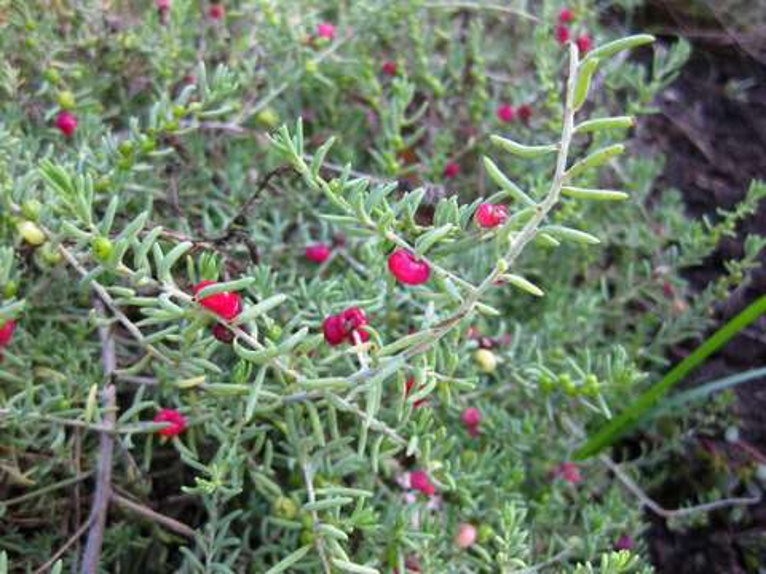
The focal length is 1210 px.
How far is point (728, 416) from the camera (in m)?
0.296
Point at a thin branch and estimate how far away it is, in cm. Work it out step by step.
Location: (153, 515)
Opposite edges: (110, 496), (193, 534)
Apparent size = √((193 − 110)² + (534 − 496)²) = 91 px
True size ≈ 1.7 cm
Depth = focal length × true size ÷ apparent size = 1210 × 1.7 ÷ 91 = 22.6 cm
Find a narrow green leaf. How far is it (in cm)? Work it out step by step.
Location: (592, 193)
Opposite edges: (562, 192), (627, 196)
Apparent size = √((627 − 562)² + (196 − 192)²) = 65 px
True size ≈ 1.0 cm
Depth = focal length × true size ÷ apparent size = 1210 × 1.0 ÷ 65 = 18.6 cm
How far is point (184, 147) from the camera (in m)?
0.273
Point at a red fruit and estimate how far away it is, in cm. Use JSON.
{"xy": [221, 302], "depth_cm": 18.8}
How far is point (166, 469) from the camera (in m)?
0.251
